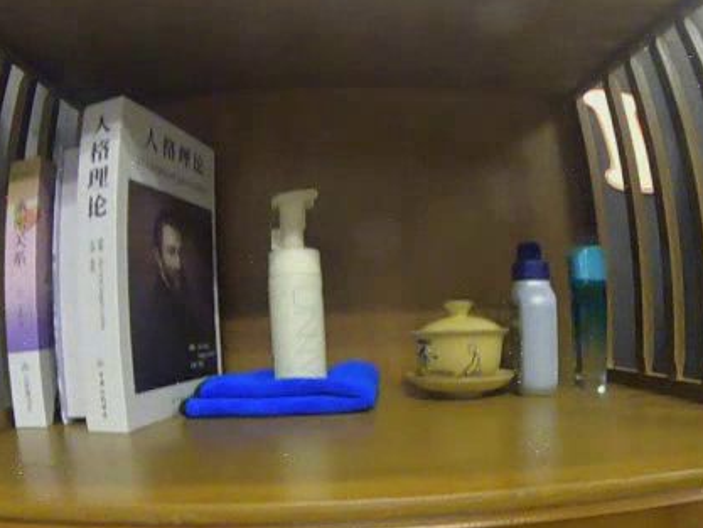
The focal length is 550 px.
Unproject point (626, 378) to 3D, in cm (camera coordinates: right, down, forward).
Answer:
(25.0, 10.3, 44.7)

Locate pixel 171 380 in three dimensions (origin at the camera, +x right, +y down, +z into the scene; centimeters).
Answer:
(-13.3, 9.3, 38.1)

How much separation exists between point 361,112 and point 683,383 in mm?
423

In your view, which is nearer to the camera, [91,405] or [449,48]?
[91,405]

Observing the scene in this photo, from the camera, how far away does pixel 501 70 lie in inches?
20.65

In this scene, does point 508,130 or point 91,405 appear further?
point 508,130

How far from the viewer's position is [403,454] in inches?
9.52

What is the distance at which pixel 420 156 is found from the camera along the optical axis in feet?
1.848

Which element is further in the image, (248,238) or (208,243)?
(248,238)

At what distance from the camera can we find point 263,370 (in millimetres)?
466

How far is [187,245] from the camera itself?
0.444 meters

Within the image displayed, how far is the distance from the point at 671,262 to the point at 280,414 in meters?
0.331

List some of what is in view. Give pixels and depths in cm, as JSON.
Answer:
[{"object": "blue cloth", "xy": [282, 390], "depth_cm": 36.5}, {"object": "lidded cup", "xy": [459, 348], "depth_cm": 40.7}, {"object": "pump bottle", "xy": [297, 289], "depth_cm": 43.2}]

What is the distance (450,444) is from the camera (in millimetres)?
255

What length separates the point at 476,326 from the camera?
0.413 metres

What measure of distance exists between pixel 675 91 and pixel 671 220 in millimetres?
124

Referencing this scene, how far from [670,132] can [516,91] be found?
214 millimetres

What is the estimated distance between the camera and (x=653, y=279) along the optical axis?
433mm
